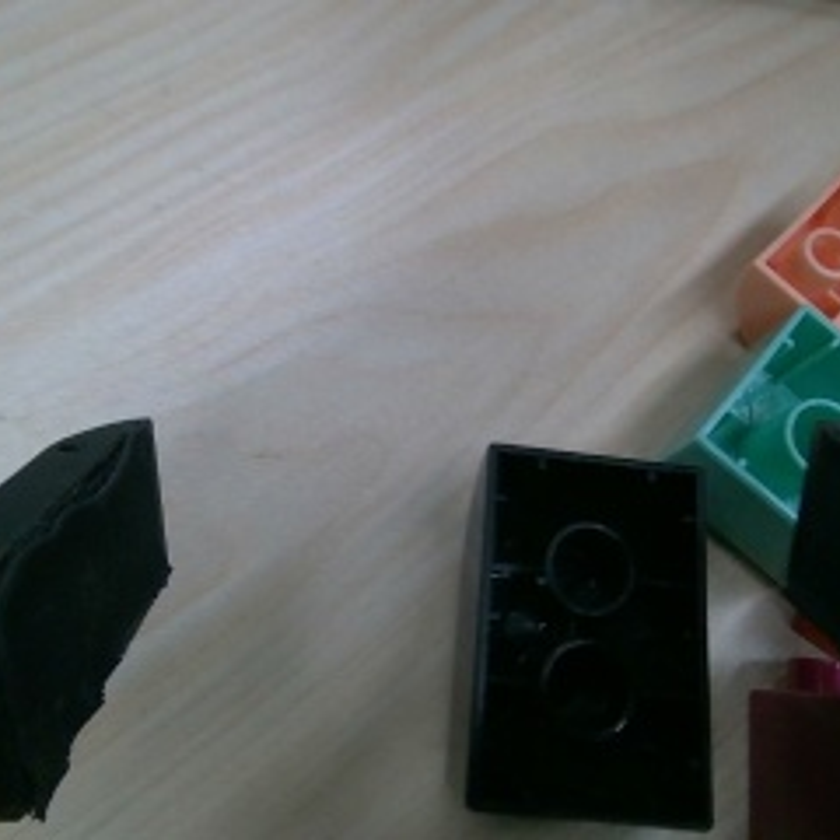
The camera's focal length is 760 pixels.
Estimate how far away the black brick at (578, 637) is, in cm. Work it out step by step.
Physical span ~ 3.2 cm
Edge pixels: (474, 637), (705, 637)
Span in pixels = 705 - 474 = 231 px
Distance from the camera = focal length * physical span / span in pixels = 760 * 3.2 / 231 = 10.5 cm
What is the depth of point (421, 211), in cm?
14.7
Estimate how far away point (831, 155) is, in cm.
16.0
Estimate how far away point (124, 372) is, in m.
0.132
